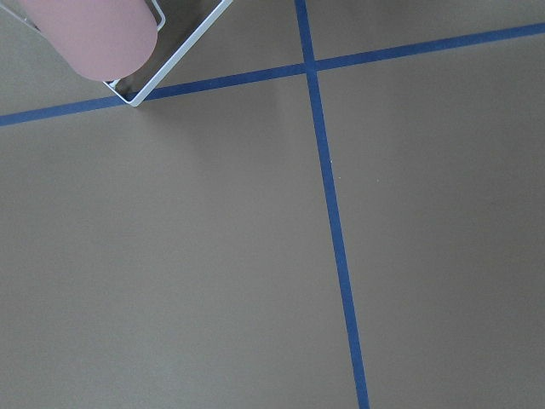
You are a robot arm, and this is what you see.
Which sits further from the lens, the spot at [223, 20] or the spot at [71, 25]?
the spot at [223, 20]
Report the depth value at the spot at [43, 323]. A rough figure will do.
0.39 meters
Let me know the depth of the spot at [75, 306]. A rough figure will do.
0.38 meters
